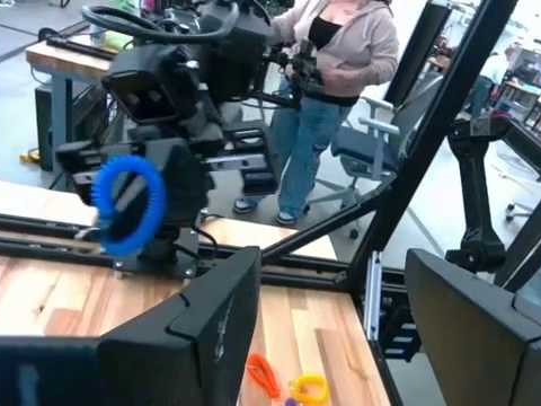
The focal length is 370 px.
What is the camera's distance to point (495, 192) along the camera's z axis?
370.5cm

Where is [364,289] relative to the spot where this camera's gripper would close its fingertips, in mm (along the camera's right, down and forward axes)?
(161, 144, 574)

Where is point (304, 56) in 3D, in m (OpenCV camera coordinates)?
(0.143, -0.596, 1.489)

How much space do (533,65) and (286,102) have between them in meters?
3.960

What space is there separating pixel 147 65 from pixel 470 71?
1.411ft

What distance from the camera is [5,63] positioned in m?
3.175

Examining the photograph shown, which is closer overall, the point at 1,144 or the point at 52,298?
the point at 52,298

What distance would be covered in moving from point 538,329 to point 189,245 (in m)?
0.628

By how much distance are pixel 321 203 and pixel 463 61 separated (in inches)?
86.24

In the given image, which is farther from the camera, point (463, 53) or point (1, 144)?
point (1, 144)

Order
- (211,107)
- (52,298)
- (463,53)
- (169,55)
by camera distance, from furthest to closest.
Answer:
(52,298) > (463,53) > (211,107) > (169,55)

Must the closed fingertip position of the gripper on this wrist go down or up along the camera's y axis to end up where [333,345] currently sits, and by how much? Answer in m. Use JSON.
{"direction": "down", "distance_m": 0.213}

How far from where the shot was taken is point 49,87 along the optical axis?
1850 mm

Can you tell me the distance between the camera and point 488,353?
0.064 meters

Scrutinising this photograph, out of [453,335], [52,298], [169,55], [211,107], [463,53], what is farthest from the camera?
[52,298]

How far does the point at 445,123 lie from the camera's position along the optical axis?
1.720 ft

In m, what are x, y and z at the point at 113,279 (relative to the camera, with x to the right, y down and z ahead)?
(-0.244, 0.119, 0.590)

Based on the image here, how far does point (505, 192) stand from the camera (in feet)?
12.427

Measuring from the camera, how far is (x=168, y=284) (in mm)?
609

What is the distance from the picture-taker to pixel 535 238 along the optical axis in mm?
2086

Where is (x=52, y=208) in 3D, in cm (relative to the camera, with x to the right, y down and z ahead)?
(-38.9, 0.9, 68.4)

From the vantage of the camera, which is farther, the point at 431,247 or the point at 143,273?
the point at 431,247

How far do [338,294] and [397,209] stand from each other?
206 mm

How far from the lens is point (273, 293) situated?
65.2cm

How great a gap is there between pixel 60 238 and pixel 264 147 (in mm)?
501

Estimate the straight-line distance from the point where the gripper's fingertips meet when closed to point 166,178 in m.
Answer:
0.183

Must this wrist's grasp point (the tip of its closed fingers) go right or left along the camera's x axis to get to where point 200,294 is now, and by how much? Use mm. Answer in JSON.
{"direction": "left", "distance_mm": 33}
